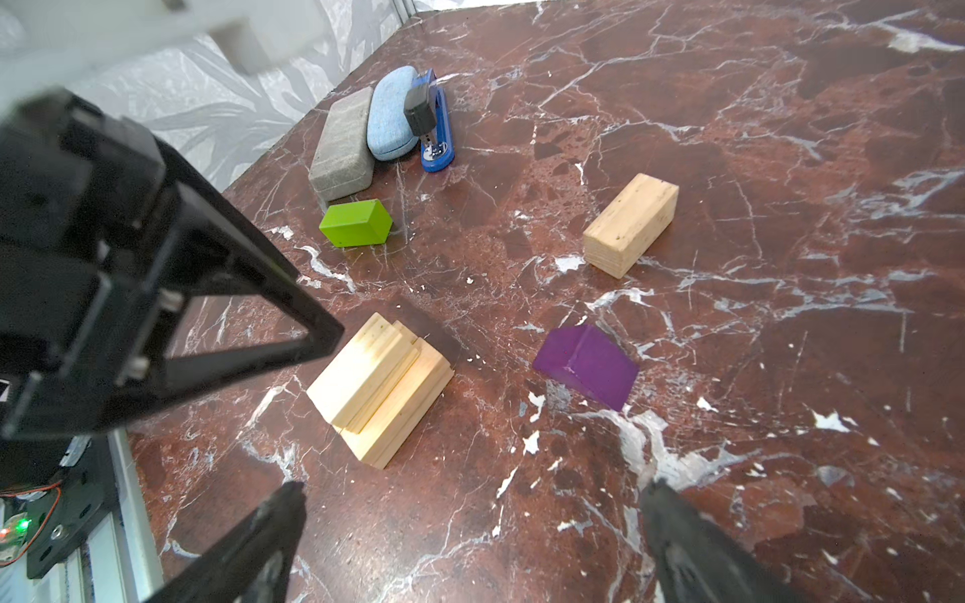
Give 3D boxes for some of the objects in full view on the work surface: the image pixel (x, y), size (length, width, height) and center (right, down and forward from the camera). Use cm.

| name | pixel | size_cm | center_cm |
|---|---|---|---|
| purple block | [583, 358] | [5.3, 3.3, 3.0] | [5.9, 3.5, 20.1] |

